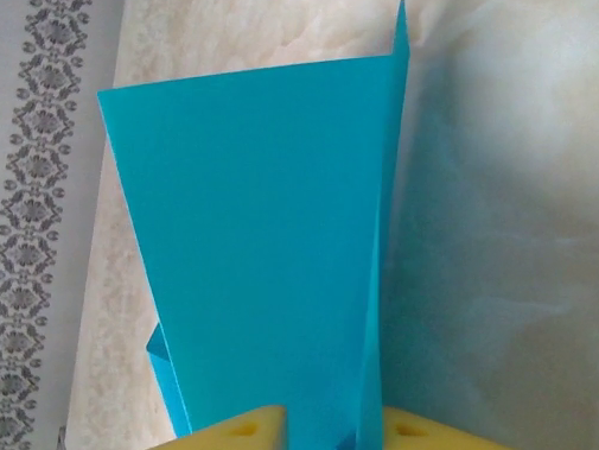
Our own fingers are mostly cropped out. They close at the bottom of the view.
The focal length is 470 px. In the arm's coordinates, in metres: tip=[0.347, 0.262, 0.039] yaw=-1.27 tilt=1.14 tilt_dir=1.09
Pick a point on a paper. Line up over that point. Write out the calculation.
Paper: pixel (257, 171)
Spot straight below the gripper: (426, 421)
Gap right in the image ≈ -0.010 m
Gap up in the image ≈ 0.056 m
Image right, in the arm's axes = (cos(yaw), sin(yaw)) = (cos(-1.27), sin(-1.27)) = (0.296, -0.955)
Image up, in the arm's axes = (-sin(yaw), cos(yaw)) = (0.955, 0.296)
Move = gap right × image right + gap up × image up = -0.010 × (0.296, -0.955) + 0.056 × (0.955, 0.296) = (0.051, 0.026) m
Goal = tip + move = (0.347, 0.262) + (0.051, 0.026) = (0.398, 0.288) m
Length of the move = √(0.051² + 0.026²) = 0.057 m
Lined up before moving (within 0.02 m)? 0.057 ≥ 0.02, so no
